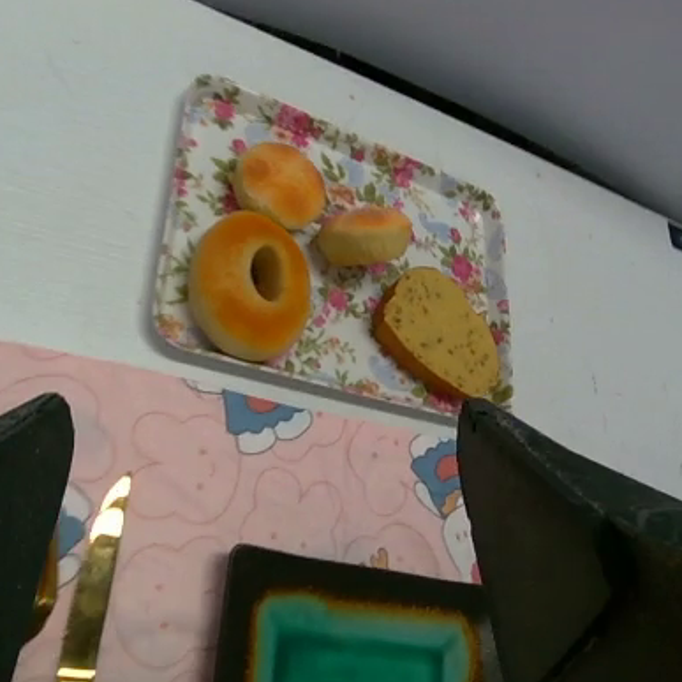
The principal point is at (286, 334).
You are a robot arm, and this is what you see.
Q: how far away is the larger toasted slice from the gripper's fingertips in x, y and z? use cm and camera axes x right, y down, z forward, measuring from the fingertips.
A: (10.8, -2.5, 35.3)
